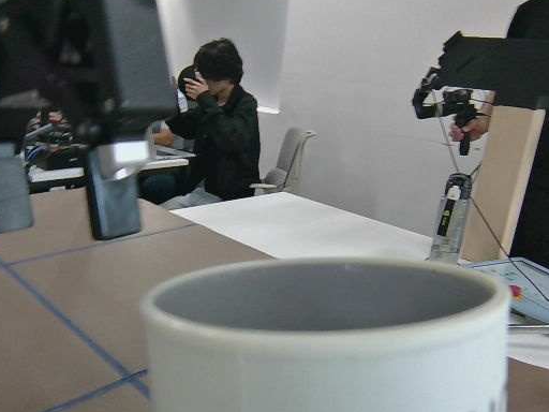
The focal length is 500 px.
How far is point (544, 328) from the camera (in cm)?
92.0
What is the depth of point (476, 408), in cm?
10.4
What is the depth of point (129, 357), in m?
0.605
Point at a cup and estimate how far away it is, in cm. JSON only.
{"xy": [327, 378], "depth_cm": 9.6}
